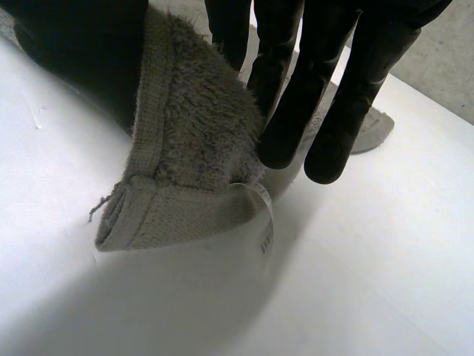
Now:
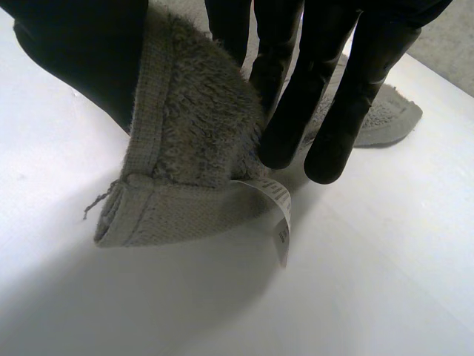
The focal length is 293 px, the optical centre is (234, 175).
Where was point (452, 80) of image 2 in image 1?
[423, 91]
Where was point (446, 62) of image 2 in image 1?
[416, 74]
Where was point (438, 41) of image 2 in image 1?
[408, 55]
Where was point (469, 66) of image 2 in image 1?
[437, 77]
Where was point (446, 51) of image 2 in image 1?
[416, 64]
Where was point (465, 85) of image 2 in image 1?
[435, 96]
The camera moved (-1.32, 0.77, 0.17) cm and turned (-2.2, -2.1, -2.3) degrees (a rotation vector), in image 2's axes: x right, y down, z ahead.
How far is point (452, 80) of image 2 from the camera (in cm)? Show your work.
Match in image 1: (423, 91)
Lens distortion: small
With the camera's turn undone = (423, 91) rotated by (2.2, 2.1, 2.3) degrees = (445, 85)
Shift in x = 445 − 452 = -7 px, too small to triangulate
Depth ≈ 55.3 cm
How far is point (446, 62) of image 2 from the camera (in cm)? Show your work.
Match in image 1: (416, 74)
Lens distortion: small
With the camera's turn undone = (416, 74) rotated by (2.2, 2.1, 2.3) degrees = (438, 67)
Shift in x = 438 − 446 = -8 px, too small to triangulate
Depth ≈ 54.8 cm
